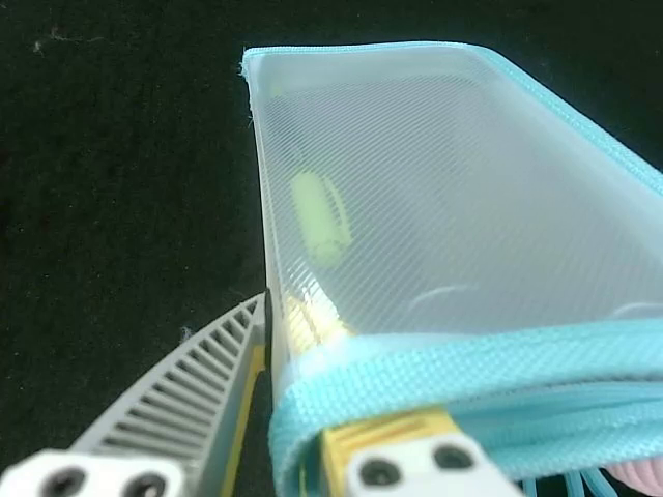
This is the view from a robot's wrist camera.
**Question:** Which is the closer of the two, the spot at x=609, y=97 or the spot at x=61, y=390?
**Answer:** The spot at x=61, y=390

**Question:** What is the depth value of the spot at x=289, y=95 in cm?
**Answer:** About 25.1 centimetres

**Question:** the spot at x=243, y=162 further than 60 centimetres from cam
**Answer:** Nope

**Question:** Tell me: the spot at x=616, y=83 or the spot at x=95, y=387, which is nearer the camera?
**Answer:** The spot at x=95, y=387

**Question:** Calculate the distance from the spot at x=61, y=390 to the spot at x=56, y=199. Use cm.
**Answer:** About 9.1 centimetres

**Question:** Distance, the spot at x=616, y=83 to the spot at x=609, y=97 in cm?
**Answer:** About 1.3 centimetres

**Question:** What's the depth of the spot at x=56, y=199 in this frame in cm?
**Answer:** About 23.2 centimetres

